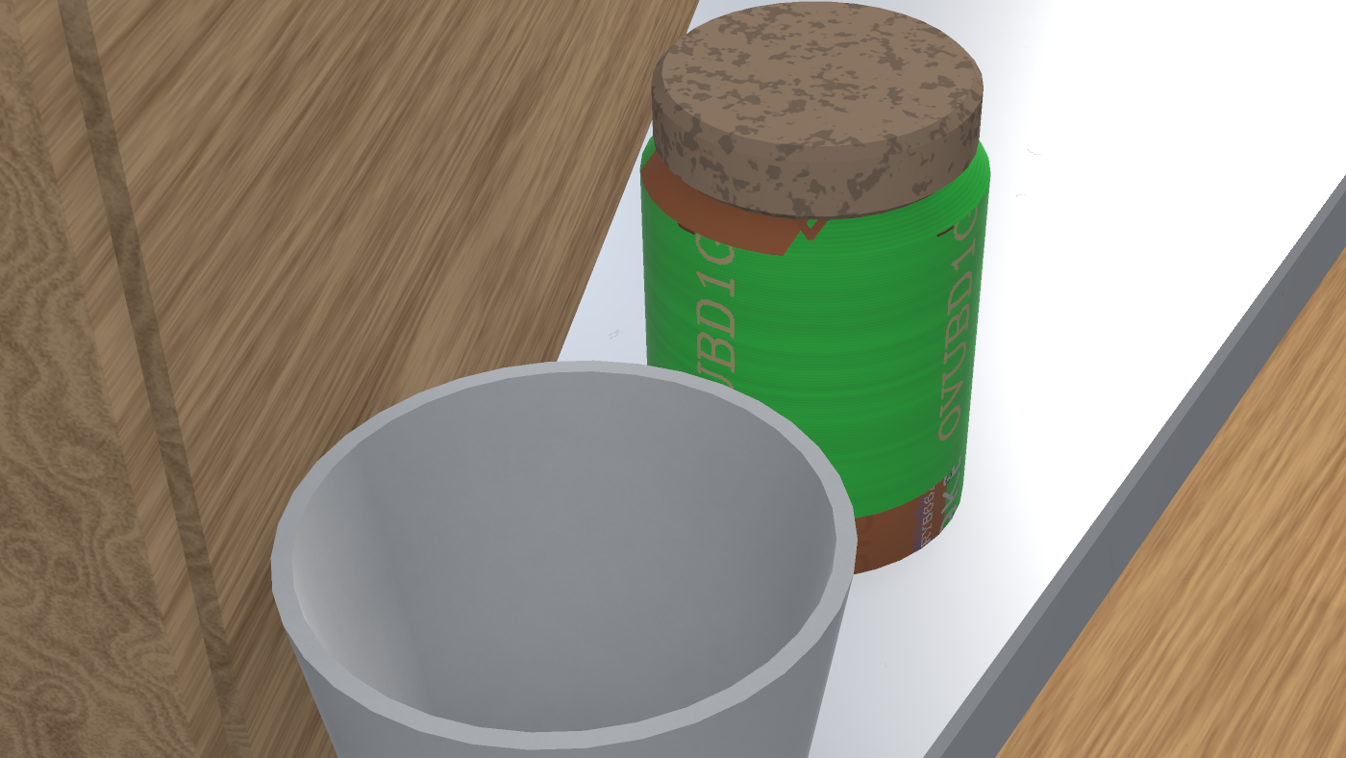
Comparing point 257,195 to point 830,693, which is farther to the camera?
point 830,693

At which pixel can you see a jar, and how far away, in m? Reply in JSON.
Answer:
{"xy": [826, 242], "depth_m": 0.342}

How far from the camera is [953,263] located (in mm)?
355

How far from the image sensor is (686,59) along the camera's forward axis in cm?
36.1

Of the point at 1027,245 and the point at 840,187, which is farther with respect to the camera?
the point at 1027,245

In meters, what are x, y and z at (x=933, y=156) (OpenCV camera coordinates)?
(0.046, -0.039, 0.340)

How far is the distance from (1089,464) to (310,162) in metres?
0.208

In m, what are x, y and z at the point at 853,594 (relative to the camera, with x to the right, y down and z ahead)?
(0.037, 0.044, 0.392)

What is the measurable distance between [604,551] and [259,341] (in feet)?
0.262

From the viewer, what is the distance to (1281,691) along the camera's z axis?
1.403 meters

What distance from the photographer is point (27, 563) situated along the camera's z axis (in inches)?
9.99

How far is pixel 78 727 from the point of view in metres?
0.272

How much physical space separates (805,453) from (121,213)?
11.1cm

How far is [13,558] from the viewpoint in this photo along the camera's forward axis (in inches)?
9.99

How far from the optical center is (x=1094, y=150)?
1.750ft

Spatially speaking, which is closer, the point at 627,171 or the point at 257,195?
the point at 257,195

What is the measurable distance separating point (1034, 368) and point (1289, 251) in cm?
8.7

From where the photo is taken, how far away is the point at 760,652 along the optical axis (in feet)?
1.031
